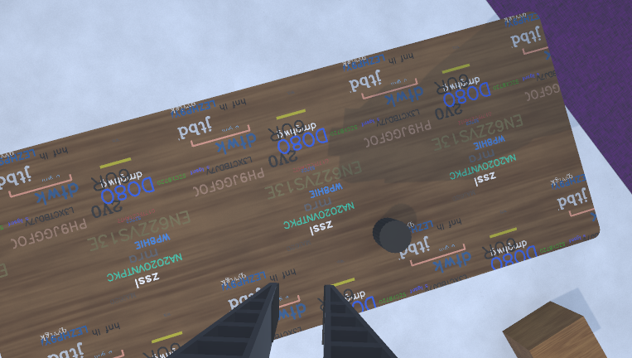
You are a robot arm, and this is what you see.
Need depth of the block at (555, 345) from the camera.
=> 0.264 m
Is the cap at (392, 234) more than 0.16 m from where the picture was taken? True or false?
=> true
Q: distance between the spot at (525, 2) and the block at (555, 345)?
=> 1.252 m
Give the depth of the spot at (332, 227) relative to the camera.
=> 0.299 m
